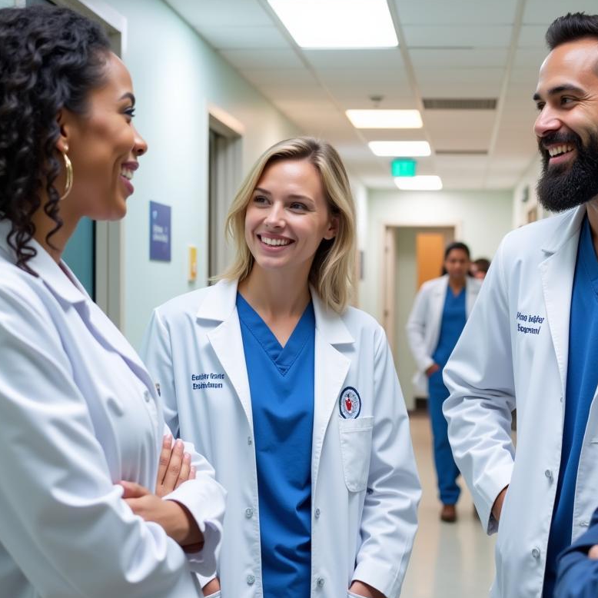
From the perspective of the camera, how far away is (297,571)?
1.75 meters

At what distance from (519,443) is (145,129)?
2.87 meters

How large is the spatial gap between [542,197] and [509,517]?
68cm

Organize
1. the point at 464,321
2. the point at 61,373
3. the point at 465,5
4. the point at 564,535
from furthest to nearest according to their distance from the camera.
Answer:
the point at 464,321
the point at 465,5
the point at 564,535
the point at 61,373

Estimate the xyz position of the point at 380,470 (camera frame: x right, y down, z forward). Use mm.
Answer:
(176, 372, 1907)

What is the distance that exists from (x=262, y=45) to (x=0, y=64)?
4456 mm

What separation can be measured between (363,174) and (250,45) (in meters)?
5.77

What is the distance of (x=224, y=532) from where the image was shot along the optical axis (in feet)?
5.78

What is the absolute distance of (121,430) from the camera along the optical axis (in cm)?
115

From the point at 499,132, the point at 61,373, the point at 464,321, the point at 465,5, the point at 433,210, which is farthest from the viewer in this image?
the point at 433,210

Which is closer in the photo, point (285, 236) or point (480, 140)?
point (285, 236)

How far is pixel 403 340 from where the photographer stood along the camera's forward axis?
42.2 feet

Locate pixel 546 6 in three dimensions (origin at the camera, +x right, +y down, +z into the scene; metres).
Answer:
(1.27, -1.51, 4.55)

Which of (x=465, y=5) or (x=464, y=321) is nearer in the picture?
(x=465, y=5)

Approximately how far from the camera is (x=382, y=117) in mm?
7586

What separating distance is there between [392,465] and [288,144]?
2.48 feet

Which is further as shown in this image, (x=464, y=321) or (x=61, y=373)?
(x=464, y=321)

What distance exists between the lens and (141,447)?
46.7 inches

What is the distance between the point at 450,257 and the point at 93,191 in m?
5.16

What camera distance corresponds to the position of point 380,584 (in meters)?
1.76

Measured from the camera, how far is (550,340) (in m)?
1.77

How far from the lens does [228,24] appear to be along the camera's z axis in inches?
195

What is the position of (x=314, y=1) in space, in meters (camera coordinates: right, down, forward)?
(0.08, -1.53, 4.55)
